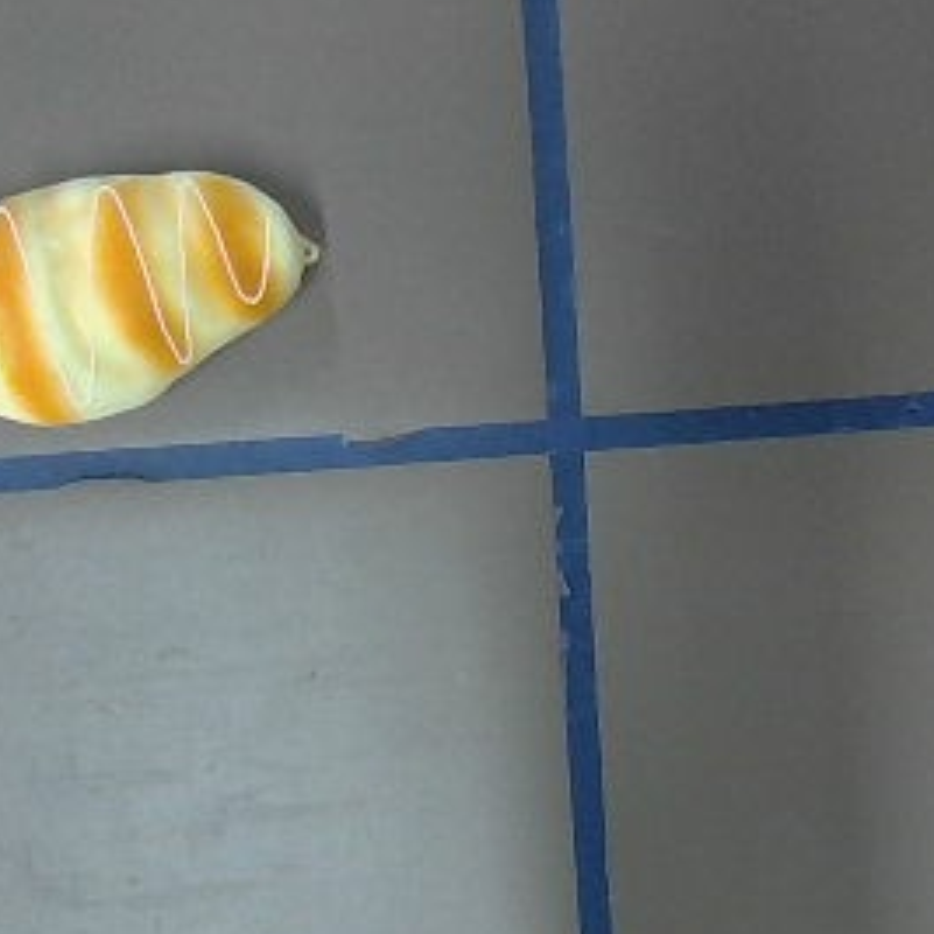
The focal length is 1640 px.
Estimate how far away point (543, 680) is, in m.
0.485
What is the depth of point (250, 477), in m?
0.468
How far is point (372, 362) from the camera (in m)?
0.463
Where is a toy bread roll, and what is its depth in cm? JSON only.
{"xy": [50, 295], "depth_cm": 42.1}
